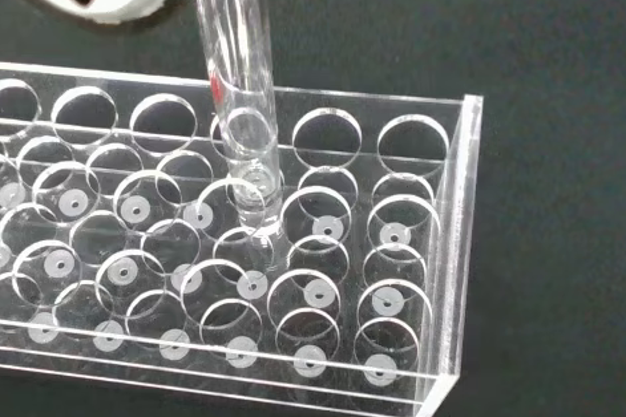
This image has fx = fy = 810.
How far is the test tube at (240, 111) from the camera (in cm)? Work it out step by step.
Physical span ~ 1.7 cm
Endpoints: (216, 114), (276, 107)
Span in the image = sqrt((276 - 216)**2 + (114 - 107)**2) = 60 px
Distance = focal length * physical span / span in the image = 810 * 1.7 / 60 = 22.9 cm
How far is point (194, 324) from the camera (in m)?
0.289
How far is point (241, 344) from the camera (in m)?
0.286
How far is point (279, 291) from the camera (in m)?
0.290
